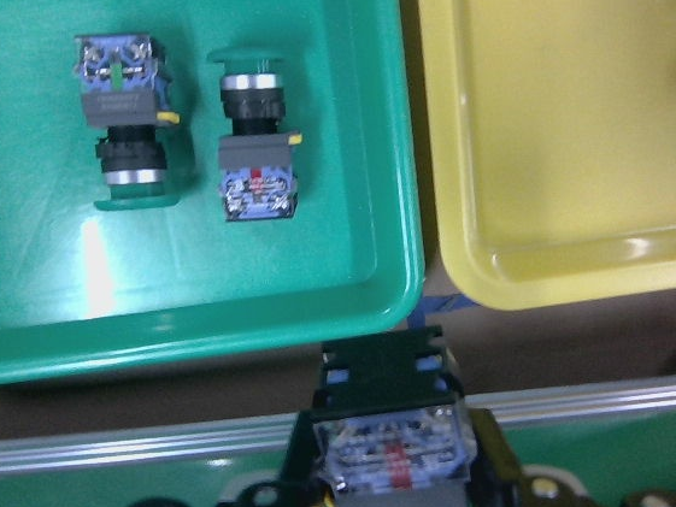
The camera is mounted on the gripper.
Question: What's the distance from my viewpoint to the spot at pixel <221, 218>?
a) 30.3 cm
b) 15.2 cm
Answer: a

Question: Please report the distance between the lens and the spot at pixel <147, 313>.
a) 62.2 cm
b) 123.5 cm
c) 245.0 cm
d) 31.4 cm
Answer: d

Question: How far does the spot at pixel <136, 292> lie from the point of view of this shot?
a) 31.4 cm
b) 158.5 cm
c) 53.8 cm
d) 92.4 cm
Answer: a

